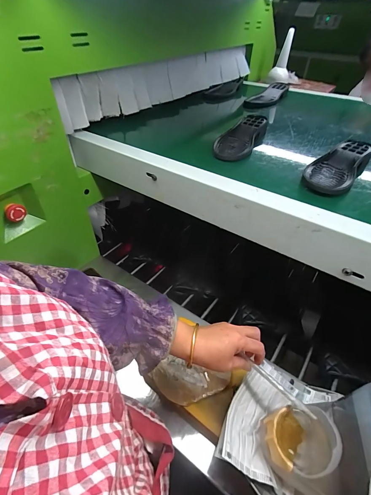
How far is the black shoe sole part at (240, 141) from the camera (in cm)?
58.4
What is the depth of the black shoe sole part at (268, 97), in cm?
85.4
